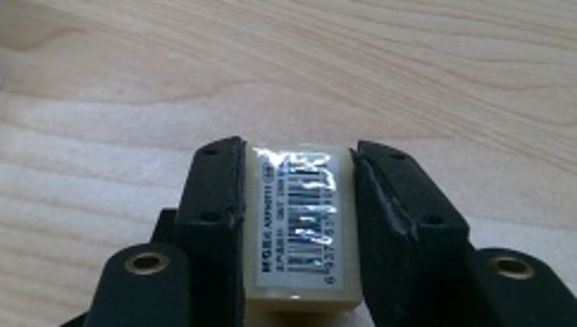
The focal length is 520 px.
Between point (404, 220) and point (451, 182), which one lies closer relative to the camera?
point (404, 220)

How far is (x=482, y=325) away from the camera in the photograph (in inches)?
2.58

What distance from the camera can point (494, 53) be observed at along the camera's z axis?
15.9 centimetres

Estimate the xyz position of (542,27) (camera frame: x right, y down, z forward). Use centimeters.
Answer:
(7.9, -4.2, 16.7)

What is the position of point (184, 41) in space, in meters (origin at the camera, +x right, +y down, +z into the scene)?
(-0.031, -0.036, 0.151)

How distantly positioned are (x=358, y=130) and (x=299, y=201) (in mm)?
55

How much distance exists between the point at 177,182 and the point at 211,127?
0.02m

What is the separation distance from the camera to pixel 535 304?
65 millimetres

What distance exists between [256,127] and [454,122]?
0.179 ft

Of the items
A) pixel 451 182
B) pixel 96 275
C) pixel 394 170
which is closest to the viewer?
pixel 394 170

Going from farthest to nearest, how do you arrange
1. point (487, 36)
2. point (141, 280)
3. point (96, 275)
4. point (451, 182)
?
point (487, 36), point (451, 182), point (96, 275), point (141, 280)

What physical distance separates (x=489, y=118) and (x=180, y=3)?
97 mm

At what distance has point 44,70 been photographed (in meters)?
0.14

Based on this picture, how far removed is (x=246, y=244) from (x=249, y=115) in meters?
0.06

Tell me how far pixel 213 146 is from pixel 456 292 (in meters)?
0.05

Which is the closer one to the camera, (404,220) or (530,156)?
(404,220)

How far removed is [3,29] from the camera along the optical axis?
0.483ft

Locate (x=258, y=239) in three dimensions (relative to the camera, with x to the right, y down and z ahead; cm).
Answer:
(-0.5, 1.3, 8.7)

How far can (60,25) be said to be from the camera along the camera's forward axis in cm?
15.0

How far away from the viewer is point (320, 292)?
8.3 cm

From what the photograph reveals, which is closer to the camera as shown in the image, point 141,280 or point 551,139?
point 141,280

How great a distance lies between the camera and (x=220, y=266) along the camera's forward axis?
0.07 m

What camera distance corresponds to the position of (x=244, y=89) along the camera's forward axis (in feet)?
0.47
